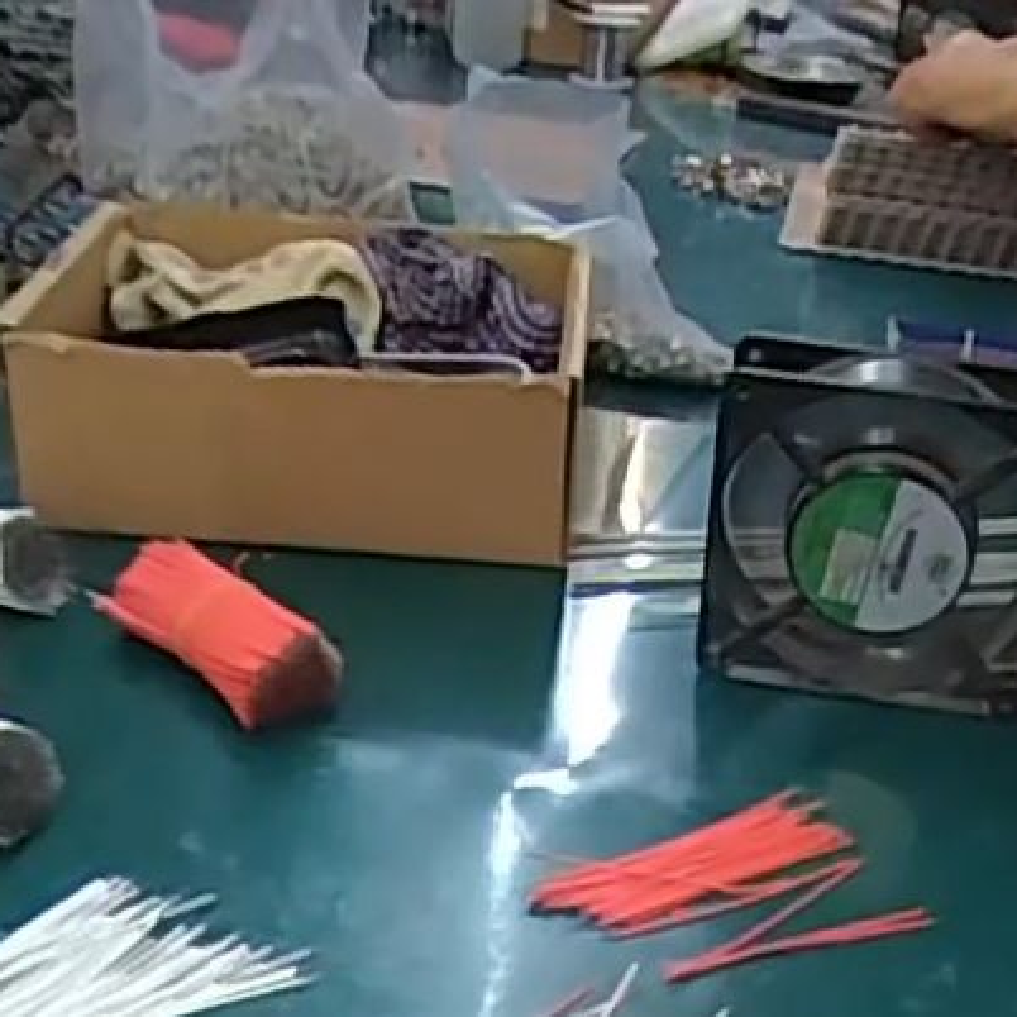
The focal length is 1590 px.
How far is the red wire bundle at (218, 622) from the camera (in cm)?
53.5
